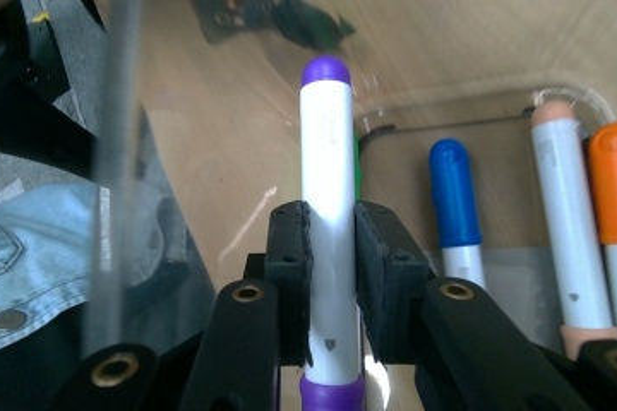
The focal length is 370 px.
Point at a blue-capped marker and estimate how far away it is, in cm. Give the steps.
Position in the image: (453, 196)
Edges: (437, 217), (476, 211)
Span in the image = sqrt((476 - 437)^2 + (217 - 211)^2) = 39 px
Real span ≈ 1.6 cm
Depth = focal length * real span / span in the image = 370 * 1.6 / 39 = 15.2 cm
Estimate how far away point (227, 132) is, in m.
0.222
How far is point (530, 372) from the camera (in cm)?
5.1
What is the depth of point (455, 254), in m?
0.154
